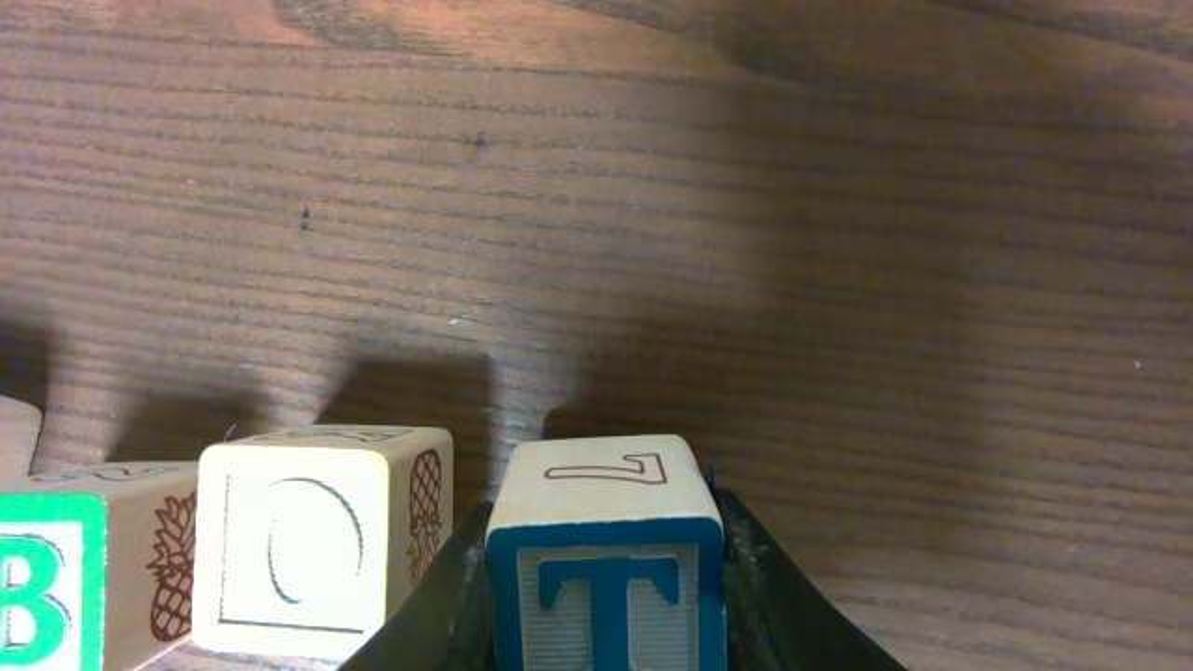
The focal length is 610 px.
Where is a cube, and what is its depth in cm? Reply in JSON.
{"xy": [97, 522], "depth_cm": 9.0}
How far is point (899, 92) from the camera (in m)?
0.112
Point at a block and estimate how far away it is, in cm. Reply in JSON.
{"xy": [606, 534], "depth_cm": 7.6}
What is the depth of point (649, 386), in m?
0.113
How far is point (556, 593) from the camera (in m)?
0.077
